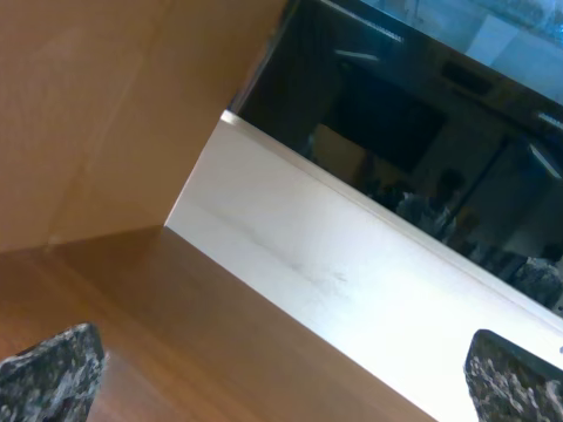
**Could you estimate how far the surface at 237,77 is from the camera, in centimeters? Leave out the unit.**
101.5

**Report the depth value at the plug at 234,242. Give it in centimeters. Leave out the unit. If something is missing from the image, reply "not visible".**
not visible

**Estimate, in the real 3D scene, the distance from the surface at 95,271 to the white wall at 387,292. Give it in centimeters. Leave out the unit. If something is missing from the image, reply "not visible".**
68.5

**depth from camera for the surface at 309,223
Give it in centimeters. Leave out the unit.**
102.3

